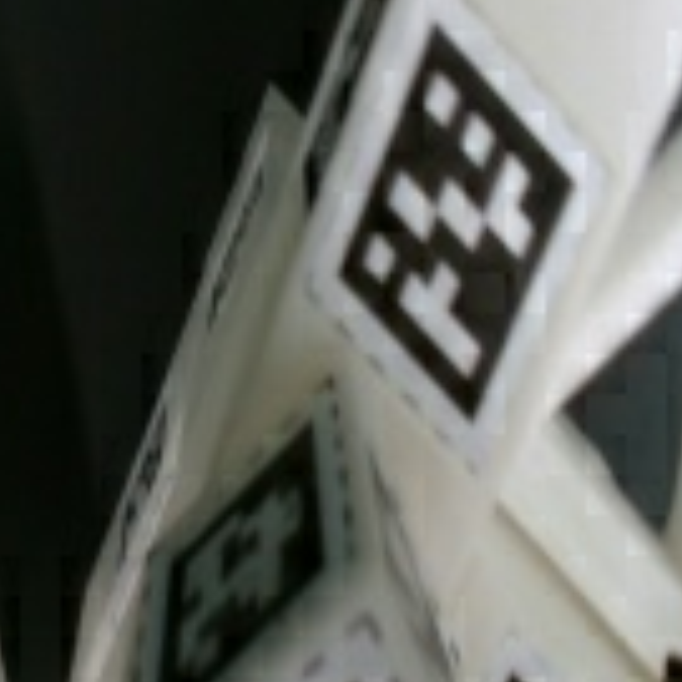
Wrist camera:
Between the spot at [628, 583] and the spot at [204, 674], the one closer to the camera is the spot at [204, 674].
The real-world distance between the spot at [265, 7] and the spot at [290, 538] is approximately 12.3 cm.
Taking depth into account, the spot at [628, 583] and the spot at [32, 113] are 14.7 cm apart.
The spot at [265, 7] lies at roughly 19.0 cm from the camera.
From the lens, the spot at [290, 538] is about 8.2 cm away.
The nearer to the camera, of the spot at [32, 113] and the spot at [204, 649], is the spot at [204, 649].
